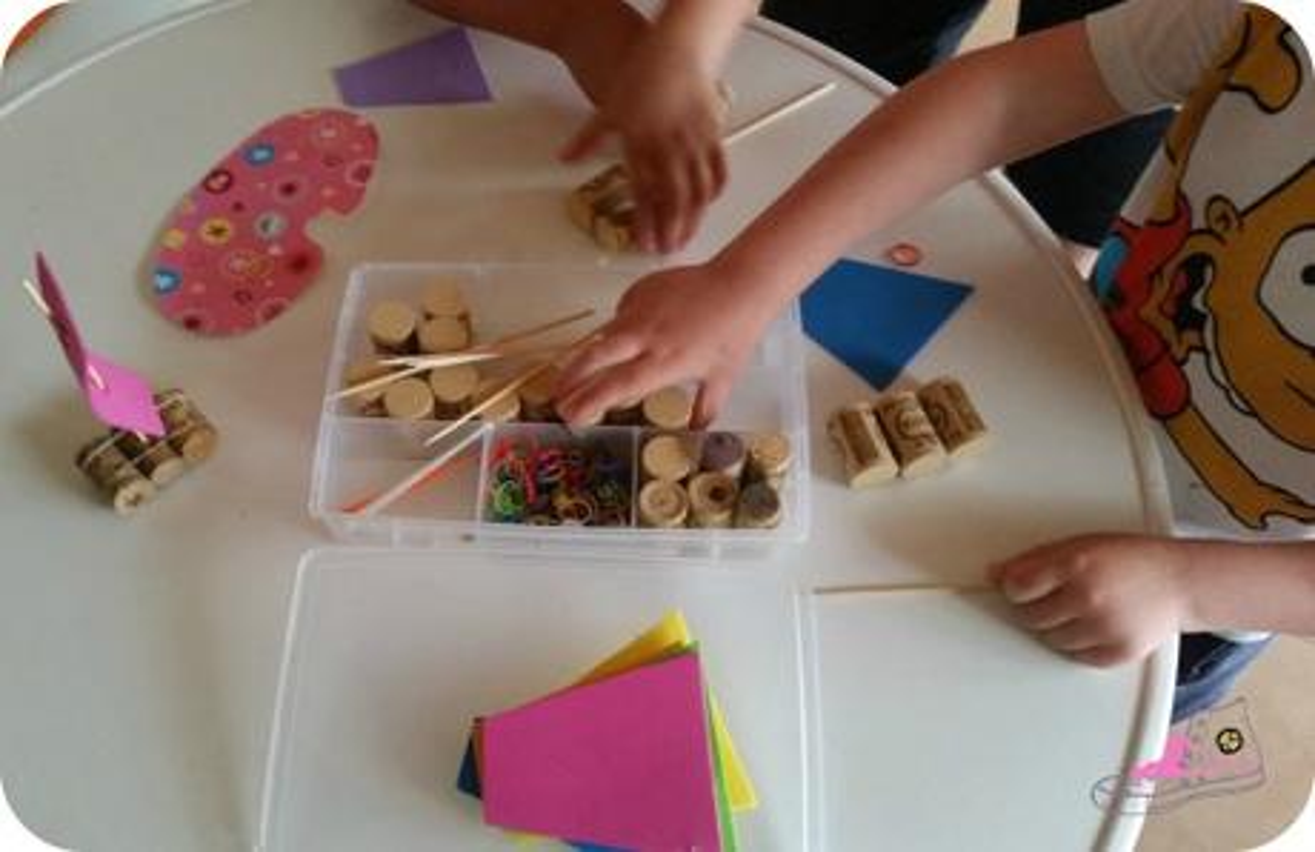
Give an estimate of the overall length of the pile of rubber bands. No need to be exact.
3 inches

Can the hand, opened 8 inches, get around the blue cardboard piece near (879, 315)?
yes

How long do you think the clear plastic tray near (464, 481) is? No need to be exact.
9 inches

